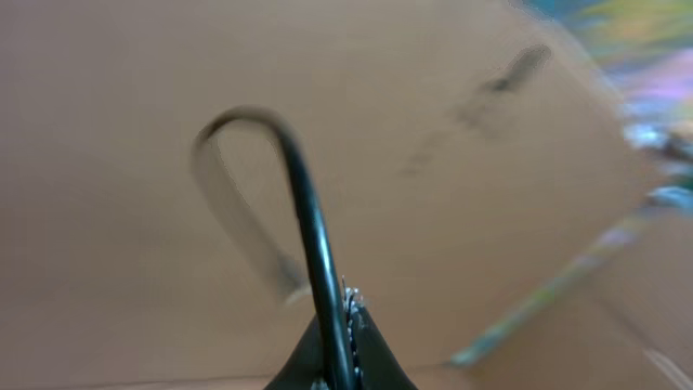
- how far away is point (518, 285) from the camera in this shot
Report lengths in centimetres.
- 86.5 cm
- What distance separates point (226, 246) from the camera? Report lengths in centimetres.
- 46.2 cm
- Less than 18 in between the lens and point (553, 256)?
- no
